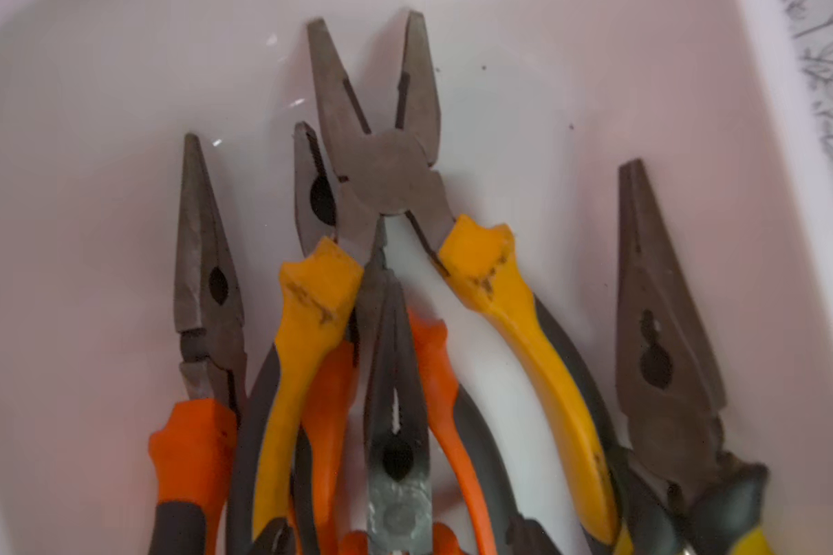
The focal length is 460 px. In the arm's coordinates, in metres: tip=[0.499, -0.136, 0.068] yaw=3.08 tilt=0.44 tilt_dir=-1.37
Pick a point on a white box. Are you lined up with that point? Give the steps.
White box: pixel (772, 131)
Going straight down, the gripper lands at: (423, 496)
Gap right in the picture ≈ 0.059 m
Gap up in the picture ≈ 0.072 m
Picture right, in the arm's axes = (cos(yaw), sin(yaw)) = (cos(3.08), sin(3.08)) = (-0.998, 0.062)
Picture up, in the arm's axes = (-sin(yaw), cos(yaw)) = (-0.062, -0.998)
Move = gap right × picture right + gap up × picture up = 0.059 × (-0.998, 0.062) + 0.072 × (-0.062, -0.998) = (-0.063, -0.068) m
New position = tip + move = (0.499, -0.136) + (-0.063, -0.068) = (0.436, -0.204) m
Length of the move = √((-0.063)² + (-0.068)²) = 0.093 m
Lined up (within 0.02 m)? 0.093 ≥ 0.02, so no
